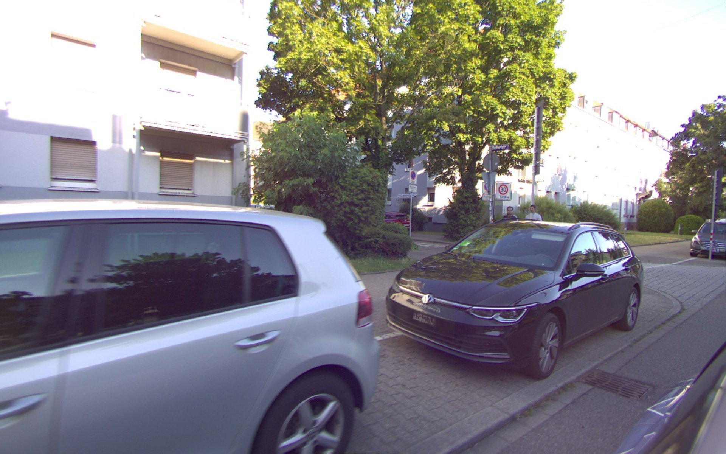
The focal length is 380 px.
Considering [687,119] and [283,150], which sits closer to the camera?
[283,150]

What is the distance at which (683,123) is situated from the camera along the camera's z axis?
22.4 m

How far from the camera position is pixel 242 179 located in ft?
45.0

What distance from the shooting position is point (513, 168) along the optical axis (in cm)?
2540

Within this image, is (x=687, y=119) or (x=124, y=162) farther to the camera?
(x=687, y=119)

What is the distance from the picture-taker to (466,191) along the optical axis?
66.4 feet

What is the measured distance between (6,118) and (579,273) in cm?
1321

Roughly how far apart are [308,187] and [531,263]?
720 cm

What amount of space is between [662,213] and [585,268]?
1842 inches

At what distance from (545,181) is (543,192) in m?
0.88

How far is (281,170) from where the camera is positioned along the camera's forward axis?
1033 centimetres

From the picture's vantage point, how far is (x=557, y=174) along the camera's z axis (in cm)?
2948

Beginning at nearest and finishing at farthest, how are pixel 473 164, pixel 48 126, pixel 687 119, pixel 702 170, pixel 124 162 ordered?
1. pixel 48 126
2. pixel 124 162
3. pixel 473 164
4. pixel 687 119
5. pixel 702 170

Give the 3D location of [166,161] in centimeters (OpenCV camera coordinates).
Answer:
(-633, -193, 1237)

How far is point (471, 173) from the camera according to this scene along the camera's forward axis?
65.7 feet

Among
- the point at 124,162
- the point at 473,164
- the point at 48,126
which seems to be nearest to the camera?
the point at 48,126

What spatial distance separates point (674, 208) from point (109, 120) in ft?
164

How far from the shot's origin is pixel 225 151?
525 inches

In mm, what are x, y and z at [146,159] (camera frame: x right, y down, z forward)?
(-6657, -1896, 11798)

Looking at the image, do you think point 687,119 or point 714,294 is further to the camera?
point 687,119

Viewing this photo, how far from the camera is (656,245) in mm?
21031

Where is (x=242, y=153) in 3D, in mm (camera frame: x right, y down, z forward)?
(-3549, -2063, 11557)

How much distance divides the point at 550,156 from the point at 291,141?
24.5 metres
